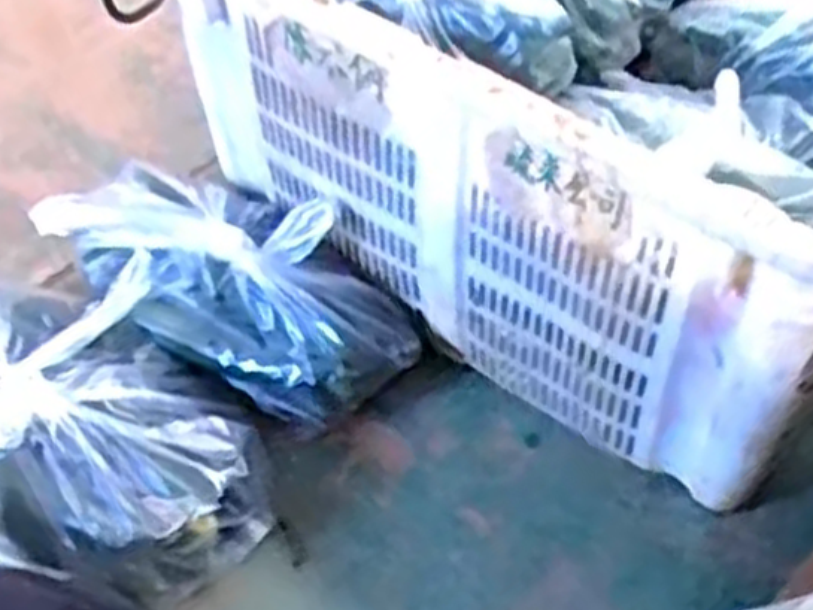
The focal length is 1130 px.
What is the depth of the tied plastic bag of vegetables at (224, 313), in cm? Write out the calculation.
Edge pixels: (119, 173), (388, 384)
Actual size ~ 30.5 cm
Size in the image = sqrt((388 - 119)**2 + (384 - 173)**2) = 342 px
Depth = focal length * actual size / size in the image = 1130 * 30.5 / 342 = 100.8 cm
